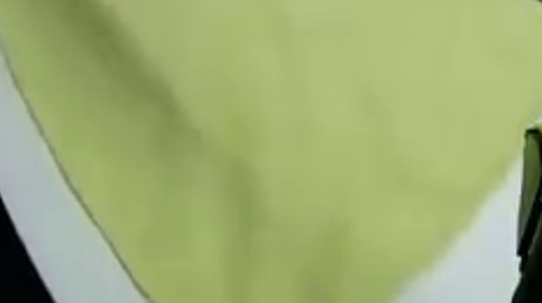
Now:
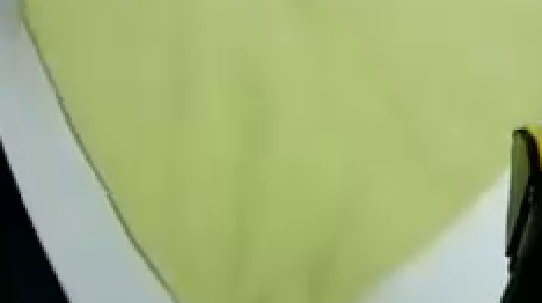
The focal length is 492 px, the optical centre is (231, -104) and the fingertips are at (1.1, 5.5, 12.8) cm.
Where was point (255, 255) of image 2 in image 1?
[257, 286]
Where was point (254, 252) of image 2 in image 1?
[255, 283]
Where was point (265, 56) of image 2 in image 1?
[250, 94]
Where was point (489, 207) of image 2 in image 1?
[493, 212]
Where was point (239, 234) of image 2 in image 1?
[239, 268]
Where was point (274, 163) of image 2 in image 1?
[268, 194]
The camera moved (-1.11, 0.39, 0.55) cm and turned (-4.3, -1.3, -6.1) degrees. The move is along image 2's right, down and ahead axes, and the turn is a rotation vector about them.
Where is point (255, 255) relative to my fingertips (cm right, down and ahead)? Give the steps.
Same point in image 1: (257, 286)
Lens distortion: too large to triangulate
Depth by eye ~ 15.1 cm
Right of the camera ~ 0.9 cm
Down from the camera ~ 13.8 cm
From the fingertips = (right, down, depth) - fingertips = (0.9, 13.8, 15.1) - (1.1, 5.5, 12.8) = (-0.2, 8.3, 2.3) cm
If I closed now, would that point be between the fingertips? no
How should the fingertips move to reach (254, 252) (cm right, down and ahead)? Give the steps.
Same point in image 1: (255, 283)
Lens distortion: too large to triangulate
Depth by eye ~ 15.3 cm
Right of the camera ~ 0.9 cm
Down from the camera ~ 13.7 cm
From the fingertips = (right, down, depth) - fingertips = (0.9, 13.7, 15.3) - (1.1, 5.5, 12.8) = (-0.2, 8.2, 2.5) cm
If I closed now, would that point be between the fingertips? no
